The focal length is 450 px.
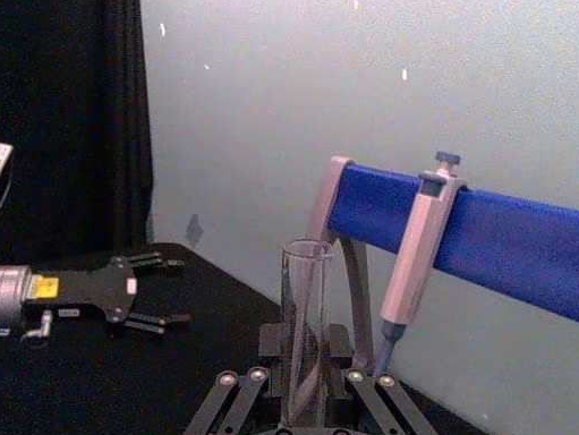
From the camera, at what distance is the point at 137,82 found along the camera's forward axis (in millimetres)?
977

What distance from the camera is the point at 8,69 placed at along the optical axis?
0.840 metres

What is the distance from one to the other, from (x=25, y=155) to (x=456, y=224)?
877 mm

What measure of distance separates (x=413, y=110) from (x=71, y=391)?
488 mm

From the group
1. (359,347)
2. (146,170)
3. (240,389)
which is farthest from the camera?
(146,170)

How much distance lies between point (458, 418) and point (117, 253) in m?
0.678

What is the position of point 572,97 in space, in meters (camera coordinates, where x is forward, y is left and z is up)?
(0.371, -0.238, 0.101)

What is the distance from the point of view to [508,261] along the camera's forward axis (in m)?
0.315

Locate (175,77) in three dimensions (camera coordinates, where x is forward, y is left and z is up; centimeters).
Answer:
(89.1, 23.3, 28.5)

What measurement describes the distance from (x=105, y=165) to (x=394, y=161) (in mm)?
730

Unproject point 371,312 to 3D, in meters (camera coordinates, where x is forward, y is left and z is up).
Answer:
(0.574, -0.103, -0.120)

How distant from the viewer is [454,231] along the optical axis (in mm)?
344

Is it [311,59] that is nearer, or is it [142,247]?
[311,59]

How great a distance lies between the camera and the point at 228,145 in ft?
2.568

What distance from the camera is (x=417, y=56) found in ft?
1.559

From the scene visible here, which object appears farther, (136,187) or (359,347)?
(136,187)

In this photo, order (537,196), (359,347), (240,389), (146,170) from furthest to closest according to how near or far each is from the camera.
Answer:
(146,170) → (359,347) → (537,196) → (240,389)

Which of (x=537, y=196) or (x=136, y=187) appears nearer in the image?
(x=537, y=196)

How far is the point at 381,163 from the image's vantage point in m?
0.536

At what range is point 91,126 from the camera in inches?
37.92

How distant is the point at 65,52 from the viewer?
2.931ft

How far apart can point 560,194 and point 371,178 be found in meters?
0.165

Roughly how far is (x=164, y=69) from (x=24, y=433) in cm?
70.9
